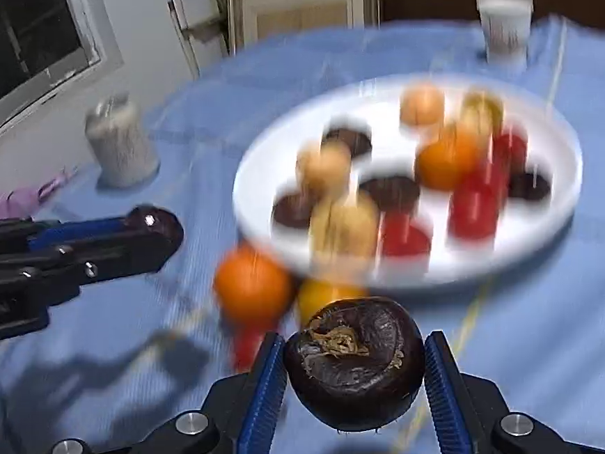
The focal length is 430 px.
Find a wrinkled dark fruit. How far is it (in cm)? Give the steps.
Position in the image: (355, 362)
Opposite edges: (301, 402), (415, 326)
Apparent size = sqrt((415 - 301)**2 + (402 - 326)**2) = 137 px
Actual size ~ 3.8 cm
Distance = focal length * actual size / apparent size = 430 * 3.8 / 137 = 11.9 cm
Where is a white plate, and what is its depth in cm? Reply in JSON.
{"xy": [266, 173], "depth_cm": 33.9}
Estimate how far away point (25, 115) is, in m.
1.000
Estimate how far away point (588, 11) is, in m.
1.043
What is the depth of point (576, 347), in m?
0.197
